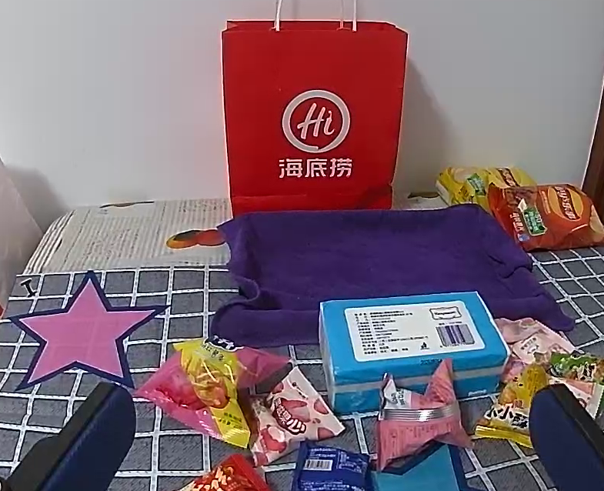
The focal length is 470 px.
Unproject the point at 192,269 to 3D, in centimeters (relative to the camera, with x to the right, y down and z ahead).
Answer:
(-13.2, 2.9, 55.9)

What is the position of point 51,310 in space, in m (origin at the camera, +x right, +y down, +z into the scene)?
(-0.292, 0.074, 0.489)

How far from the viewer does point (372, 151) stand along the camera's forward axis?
61.0cm

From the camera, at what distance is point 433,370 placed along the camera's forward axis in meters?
0.370

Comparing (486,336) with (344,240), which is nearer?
(486,336)

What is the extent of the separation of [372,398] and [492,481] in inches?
4.84

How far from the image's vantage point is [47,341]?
1.476ft

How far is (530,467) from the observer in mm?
323

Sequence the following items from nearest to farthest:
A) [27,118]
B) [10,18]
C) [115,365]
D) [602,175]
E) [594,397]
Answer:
1. [594,397]
2. [115,365]
3. [10,18]
4. [27,118]
5. [602,175]

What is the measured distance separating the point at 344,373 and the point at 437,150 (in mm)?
511

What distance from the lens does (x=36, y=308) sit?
0.491m

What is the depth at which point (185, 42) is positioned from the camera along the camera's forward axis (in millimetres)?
612

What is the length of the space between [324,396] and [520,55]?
2.088 feet

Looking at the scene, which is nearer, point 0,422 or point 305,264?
point 0,422

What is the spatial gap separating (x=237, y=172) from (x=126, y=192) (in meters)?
0.220

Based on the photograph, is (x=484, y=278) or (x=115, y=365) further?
(x=484, y=278)

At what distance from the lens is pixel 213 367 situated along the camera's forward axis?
14.04 inches

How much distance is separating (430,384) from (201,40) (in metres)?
0.537

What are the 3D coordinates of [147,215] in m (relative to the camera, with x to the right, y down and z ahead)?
(-0.235, -0.045, 0.689)

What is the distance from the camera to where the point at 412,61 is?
2.210 feet

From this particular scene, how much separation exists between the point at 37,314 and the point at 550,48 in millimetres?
867

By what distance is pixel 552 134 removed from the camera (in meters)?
0.771

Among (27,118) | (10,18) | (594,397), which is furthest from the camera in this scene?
(27,118)
